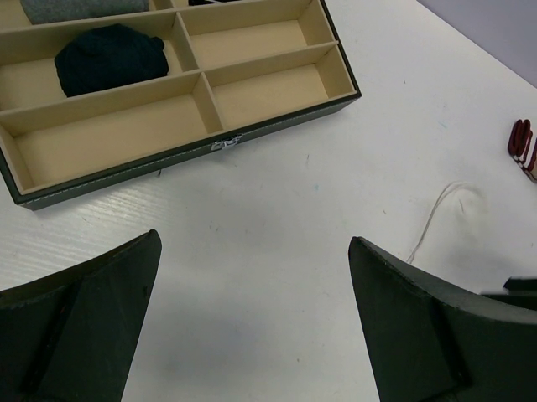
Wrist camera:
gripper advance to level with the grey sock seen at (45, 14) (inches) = 8
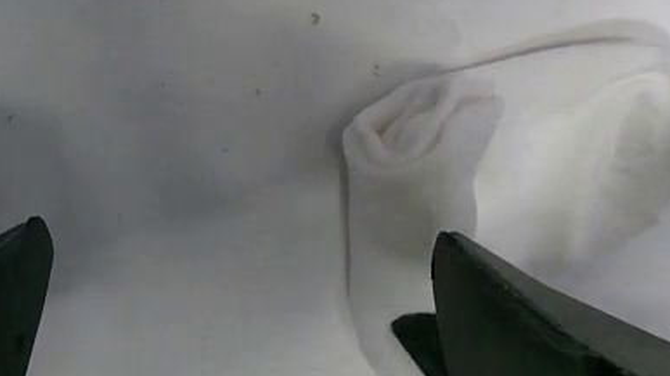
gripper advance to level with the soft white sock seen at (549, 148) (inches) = 3
